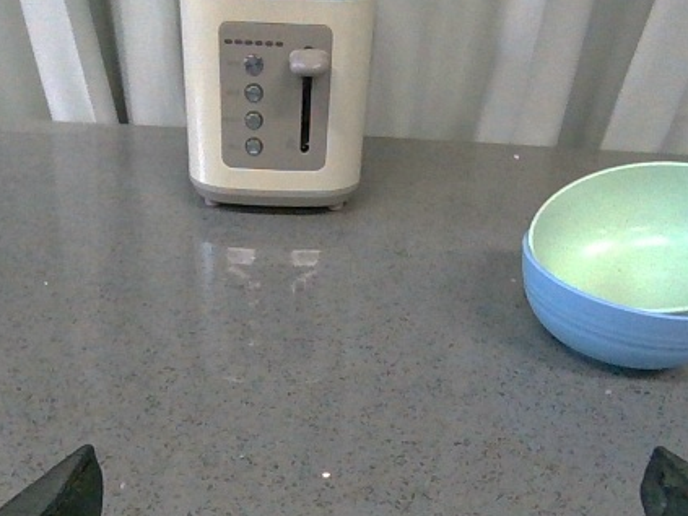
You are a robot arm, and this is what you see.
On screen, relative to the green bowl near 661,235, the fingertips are lower.
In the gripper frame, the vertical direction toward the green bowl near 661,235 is down.
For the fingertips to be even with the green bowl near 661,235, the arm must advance 32.8 cm.
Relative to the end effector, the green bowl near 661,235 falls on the right.
